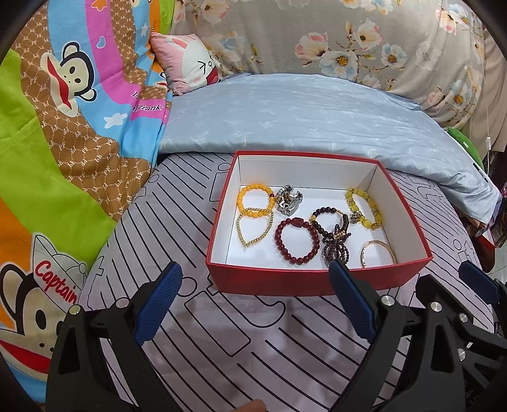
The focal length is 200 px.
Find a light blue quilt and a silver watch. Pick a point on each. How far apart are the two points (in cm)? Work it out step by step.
Light blue quilt: pixel (301, 117), depth: about 45.2 cm
Silver watch: pixel (287, 198), depth: about 27.5 cm
Gap across the image: about 22.7 cm
Depth gap = 45.2 - 27.5 = 17.7 cm
Distance = sqrt(gap across the image^2 + depth gap^2) = sqrt(22.7^2 + 17.7^2) = 28.8 cm
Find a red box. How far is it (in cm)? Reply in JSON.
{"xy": [317, 280], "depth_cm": 15.3}
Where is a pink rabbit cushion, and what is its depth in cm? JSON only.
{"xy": [187, 62], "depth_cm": 64.5}
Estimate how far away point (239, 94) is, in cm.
62.5
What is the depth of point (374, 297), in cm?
6.6
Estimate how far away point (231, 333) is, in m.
0.16
